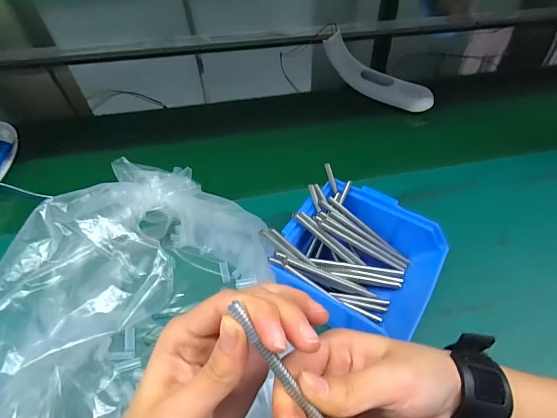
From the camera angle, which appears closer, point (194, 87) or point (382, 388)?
point (382, 388)

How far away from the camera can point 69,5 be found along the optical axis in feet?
4.677

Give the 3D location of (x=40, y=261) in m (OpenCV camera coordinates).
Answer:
(-0.175, 0.039, 0.286)

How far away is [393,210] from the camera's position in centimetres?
34.6

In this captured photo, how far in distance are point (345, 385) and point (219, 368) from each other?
0.059 meters

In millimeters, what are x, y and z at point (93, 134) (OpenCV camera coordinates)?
(-836, -340, 1736)

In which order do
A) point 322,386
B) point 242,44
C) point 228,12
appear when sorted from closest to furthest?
point 322,386, point 242,44, point 228,12

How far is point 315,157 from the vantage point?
4.542 ft

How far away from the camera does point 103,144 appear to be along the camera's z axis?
1.773m

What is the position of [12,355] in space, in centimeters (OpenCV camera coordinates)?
(-16.6, 9.2, 24.4)

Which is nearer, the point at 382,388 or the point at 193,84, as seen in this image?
the point at 382,388

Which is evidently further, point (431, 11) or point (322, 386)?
point (431, 11)

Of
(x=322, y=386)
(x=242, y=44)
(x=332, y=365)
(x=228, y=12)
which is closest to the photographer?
(x=322, y=386)

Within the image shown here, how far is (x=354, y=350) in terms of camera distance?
0.196 meters

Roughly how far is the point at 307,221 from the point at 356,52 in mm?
1228

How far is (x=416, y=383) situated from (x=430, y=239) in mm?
190

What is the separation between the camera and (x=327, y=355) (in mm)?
189

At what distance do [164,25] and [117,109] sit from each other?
43.0 cm

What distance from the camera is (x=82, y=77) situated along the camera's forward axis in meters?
1.630

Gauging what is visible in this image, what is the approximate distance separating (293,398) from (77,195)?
24.8 centimetres

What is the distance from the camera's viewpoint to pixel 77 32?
1495 millimetres

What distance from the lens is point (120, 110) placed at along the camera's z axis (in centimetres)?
171.4

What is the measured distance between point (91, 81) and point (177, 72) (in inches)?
14.11
